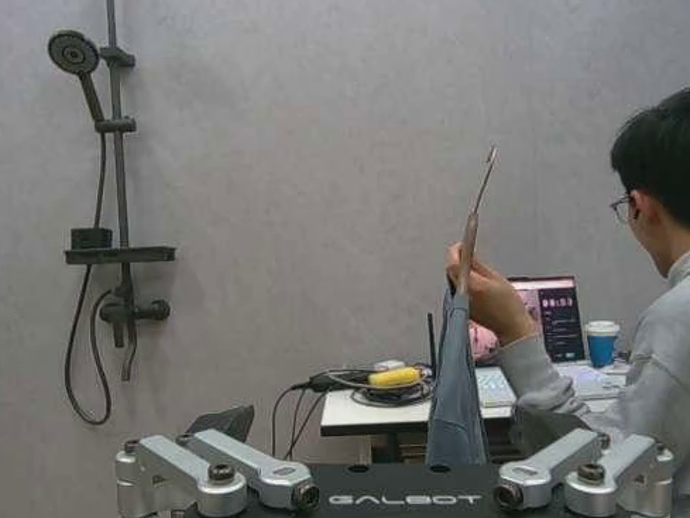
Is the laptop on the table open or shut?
The laptop is open, with its screen lit.
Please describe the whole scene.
A person in glasses and a light grey top holds up a hanger with a grey-blue garment on it, in front of a plain grey wall. Behind them is a white table with a laptop, a blue paper cup, a yellow object and some cables, and a dark shower set is mounted on the wall at the left. Silver gripper parts and a black plate marked GALBOT show along the bottom edge.
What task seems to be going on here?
Handling a garment on a hanger
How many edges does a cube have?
A cube has 12 edges.
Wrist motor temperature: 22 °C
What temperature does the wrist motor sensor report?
The wrist motor temperature is 22 °C.
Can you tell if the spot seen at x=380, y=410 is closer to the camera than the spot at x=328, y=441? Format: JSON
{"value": true}
